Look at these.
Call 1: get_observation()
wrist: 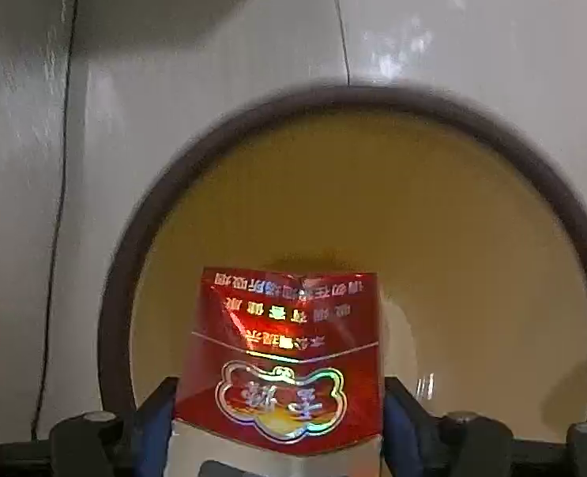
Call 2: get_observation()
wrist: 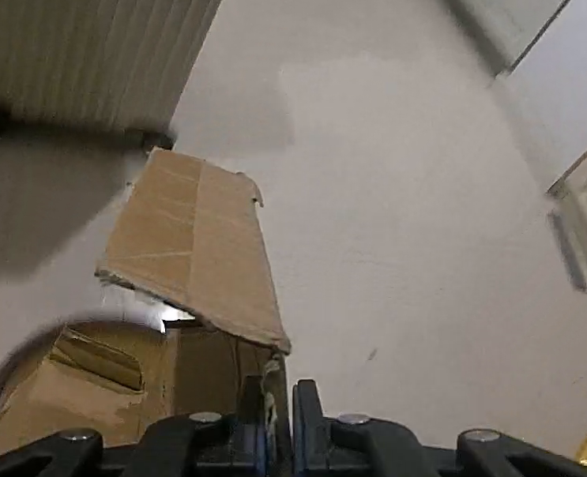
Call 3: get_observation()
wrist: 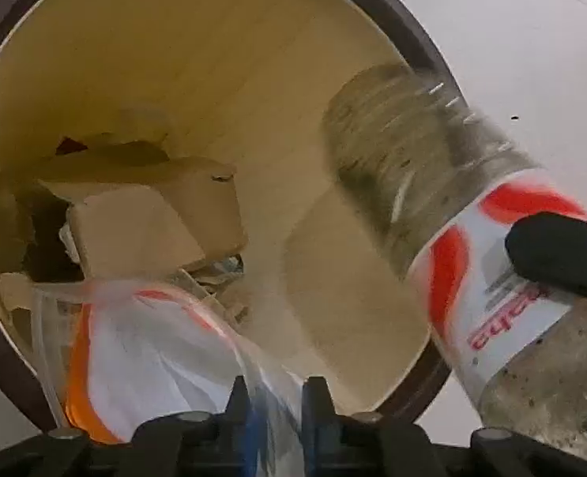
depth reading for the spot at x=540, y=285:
13 cm.
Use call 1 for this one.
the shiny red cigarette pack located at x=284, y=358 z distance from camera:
13 cm.
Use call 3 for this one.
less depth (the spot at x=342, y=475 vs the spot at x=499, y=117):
The spot at x=342, y=475.
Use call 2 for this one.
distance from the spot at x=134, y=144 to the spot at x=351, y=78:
68 cm.
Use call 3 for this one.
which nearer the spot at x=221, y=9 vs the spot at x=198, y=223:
The spot at x=221, y=9.
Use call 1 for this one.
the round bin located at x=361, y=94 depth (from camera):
27 cm.
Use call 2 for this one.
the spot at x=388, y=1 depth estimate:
194 cm.
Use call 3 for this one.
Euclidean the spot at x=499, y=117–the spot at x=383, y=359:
51 cm.
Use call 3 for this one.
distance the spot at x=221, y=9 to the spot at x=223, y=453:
24 cm.
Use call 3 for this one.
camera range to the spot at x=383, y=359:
28 cm.
